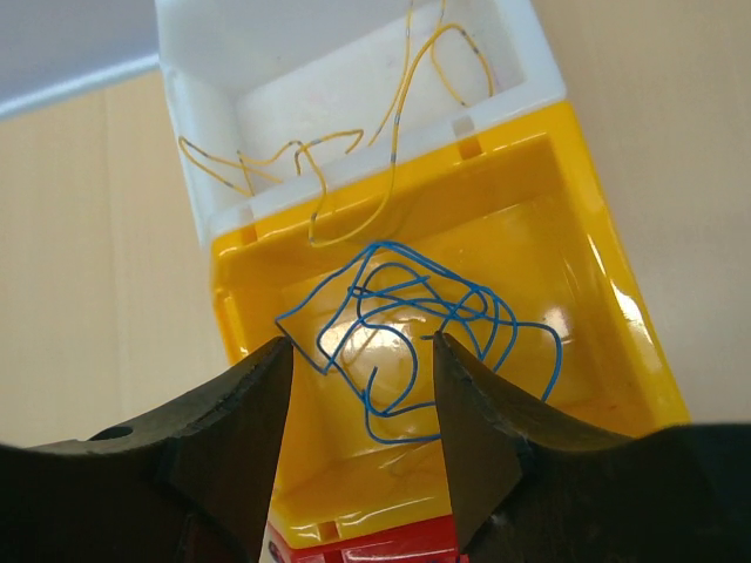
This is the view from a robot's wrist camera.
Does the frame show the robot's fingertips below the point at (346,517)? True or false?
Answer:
False.
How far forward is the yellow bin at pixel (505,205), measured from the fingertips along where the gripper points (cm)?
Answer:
9.2 cm in the pointing direction.
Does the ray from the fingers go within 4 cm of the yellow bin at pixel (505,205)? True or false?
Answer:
False.
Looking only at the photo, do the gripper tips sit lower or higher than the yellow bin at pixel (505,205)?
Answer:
The gripper tips are lower in the photo.
